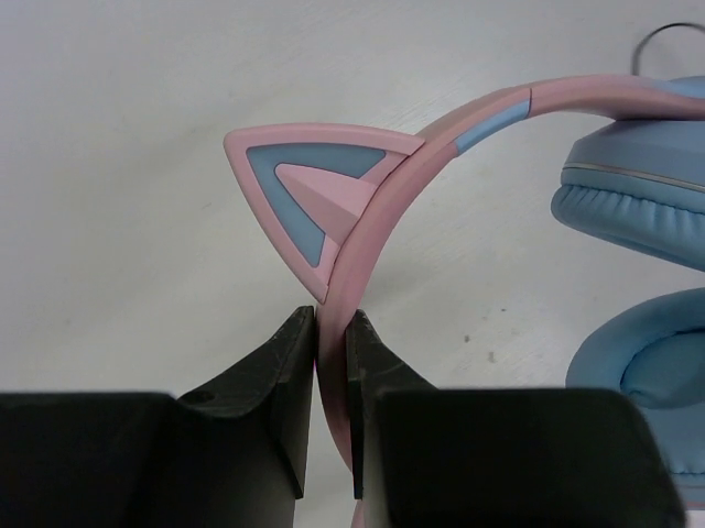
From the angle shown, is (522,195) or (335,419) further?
(522,195)

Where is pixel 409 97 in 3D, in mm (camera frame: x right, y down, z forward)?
(47, -153, 378)

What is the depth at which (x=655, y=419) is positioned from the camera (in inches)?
6.33

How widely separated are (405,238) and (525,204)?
0.374ft

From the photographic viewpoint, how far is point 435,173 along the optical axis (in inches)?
5.13

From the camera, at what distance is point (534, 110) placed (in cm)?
12.7

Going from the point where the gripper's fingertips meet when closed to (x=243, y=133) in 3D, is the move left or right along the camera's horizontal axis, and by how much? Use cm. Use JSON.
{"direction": "left", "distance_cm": 2.7}

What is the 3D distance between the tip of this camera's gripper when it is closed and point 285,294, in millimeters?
228

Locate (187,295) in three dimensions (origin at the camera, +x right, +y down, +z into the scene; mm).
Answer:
(-142, 21, 365)

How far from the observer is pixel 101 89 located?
359 millimetres

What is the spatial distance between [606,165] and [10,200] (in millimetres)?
426

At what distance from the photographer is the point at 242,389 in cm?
7.8

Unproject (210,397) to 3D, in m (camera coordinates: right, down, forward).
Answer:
(-0.025, 0.022, 0.073)

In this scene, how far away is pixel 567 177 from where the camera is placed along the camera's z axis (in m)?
0.15

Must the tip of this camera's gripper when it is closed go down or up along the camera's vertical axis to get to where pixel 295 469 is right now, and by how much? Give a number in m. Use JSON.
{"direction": "down", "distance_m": 0.025}

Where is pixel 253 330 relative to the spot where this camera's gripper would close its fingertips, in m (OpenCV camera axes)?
(-0.081, 0.036, 0.219)

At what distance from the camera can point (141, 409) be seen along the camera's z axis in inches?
1.30

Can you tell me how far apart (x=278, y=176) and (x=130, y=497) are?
0.10 m

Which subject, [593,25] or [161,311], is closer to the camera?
[161,311]

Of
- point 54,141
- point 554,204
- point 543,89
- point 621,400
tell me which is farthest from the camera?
point 54,141

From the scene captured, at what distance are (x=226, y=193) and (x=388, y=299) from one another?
167 millimetres

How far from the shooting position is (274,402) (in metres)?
0.07

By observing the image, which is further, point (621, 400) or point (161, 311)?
point (161, 311)

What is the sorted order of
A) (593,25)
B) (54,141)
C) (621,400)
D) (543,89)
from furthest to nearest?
(593,25)
(54,141)
(543,89)
(621,400)

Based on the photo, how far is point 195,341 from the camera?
36.5 cm

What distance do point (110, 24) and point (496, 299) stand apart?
407 mm

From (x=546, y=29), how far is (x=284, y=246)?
15.27 inches
